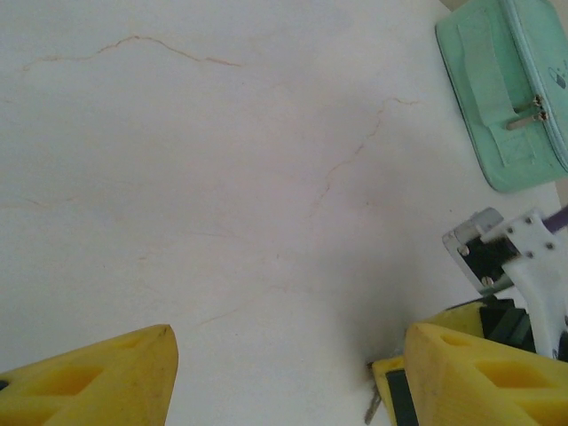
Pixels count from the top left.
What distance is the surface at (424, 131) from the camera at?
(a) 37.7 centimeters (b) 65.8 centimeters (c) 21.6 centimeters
(a)
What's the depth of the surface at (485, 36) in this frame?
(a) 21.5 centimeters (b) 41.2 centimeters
(b)
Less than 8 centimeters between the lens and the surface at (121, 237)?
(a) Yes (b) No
(b)
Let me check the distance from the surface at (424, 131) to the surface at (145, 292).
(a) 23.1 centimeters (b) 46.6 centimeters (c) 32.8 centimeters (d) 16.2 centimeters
(c)
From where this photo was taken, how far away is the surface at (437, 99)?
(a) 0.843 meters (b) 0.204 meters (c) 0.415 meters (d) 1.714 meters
(c)
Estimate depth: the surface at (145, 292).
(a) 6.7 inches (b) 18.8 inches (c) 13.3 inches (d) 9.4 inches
(a)
